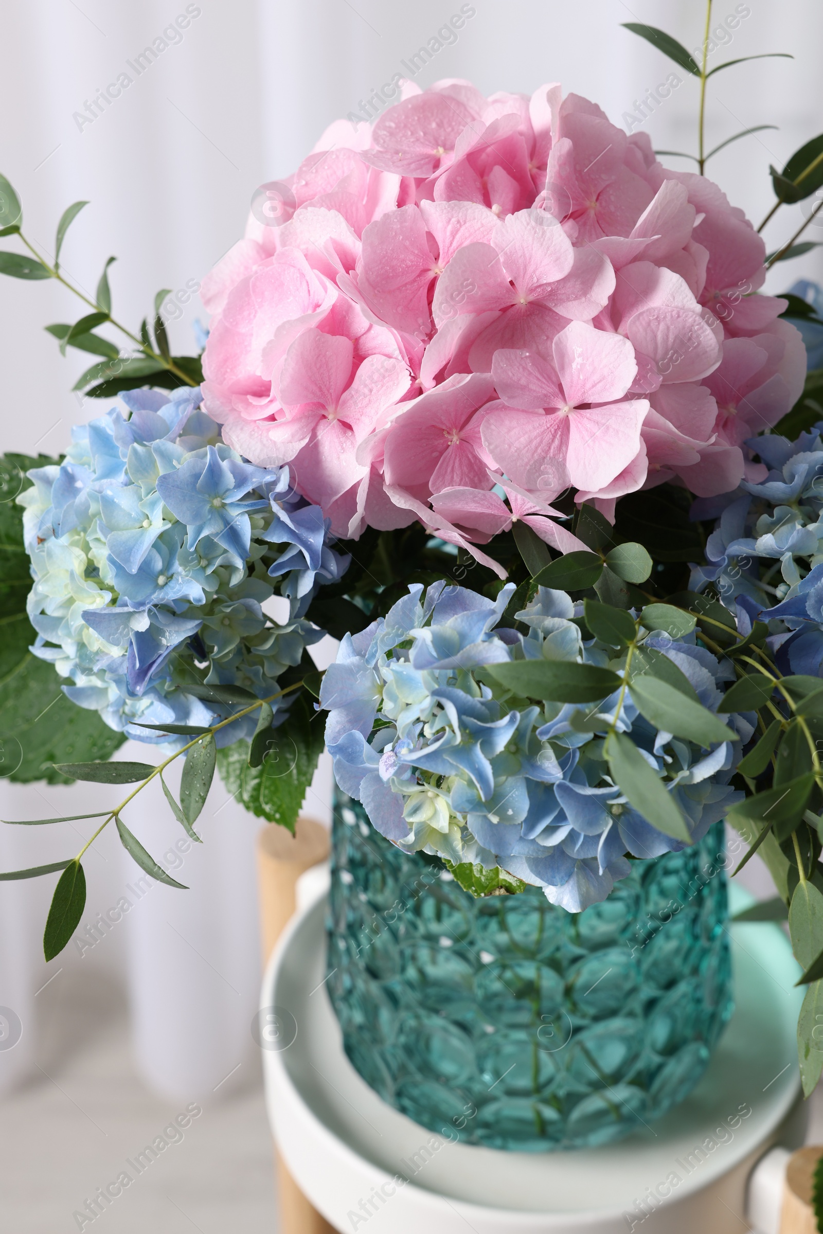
### What's the span of the light blue hydrangea bloom at pixel (506,753) along its longest direction, in centimetres? Just the number.
12.2

### Determine whether the pink hydrangea bloom at pixel (494,322) is narrower than 30 centimetres. Write 1 for yes and 0 for no.
1

### I need the length of the green leaf at pixel (555,680). Measure in centimetres. Just the number.
3.7

